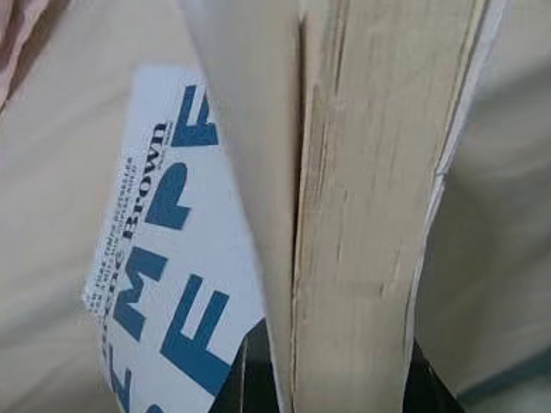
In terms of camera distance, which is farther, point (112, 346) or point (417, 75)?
point (112, 346)

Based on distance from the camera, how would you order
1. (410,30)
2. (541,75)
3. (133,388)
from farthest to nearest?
(541,75), (133,388), (410,30)

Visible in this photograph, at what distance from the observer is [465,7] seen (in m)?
0.07

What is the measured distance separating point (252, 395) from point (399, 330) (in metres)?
0.02

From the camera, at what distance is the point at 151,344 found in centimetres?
16.1

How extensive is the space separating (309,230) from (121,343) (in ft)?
0.43

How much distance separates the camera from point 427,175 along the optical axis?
0.07 m

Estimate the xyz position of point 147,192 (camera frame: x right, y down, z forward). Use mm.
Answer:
(-44, -5, 196)

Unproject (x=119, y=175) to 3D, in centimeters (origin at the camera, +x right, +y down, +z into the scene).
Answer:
(-5.9, -1.2, 21.7)

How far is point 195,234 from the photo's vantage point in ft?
0.52

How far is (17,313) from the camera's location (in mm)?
277

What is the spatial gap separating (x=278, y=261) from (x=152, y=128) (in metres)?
0.15

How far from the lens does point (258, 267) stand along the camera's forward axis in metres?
0.07

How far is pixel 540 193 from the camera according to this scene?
0.813ft

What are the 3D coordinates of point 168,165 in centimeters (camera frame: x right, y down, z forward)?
(-3.5, -1.3, 18.8)

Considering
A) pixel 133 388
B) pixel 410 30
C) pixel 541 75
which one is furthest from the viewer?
pixel 541 75

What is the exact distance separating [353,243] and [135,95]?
0.17 meters

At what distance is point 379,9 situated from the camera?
65 mm

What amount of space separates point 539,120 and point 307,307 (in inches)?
7.80

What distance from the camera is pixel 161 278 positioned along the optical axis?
0.552 feet

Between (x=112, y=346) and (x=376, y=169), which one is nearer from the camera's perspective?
(x=376, y=169)

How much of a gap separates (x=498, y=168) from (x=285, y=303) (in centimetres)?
19.4
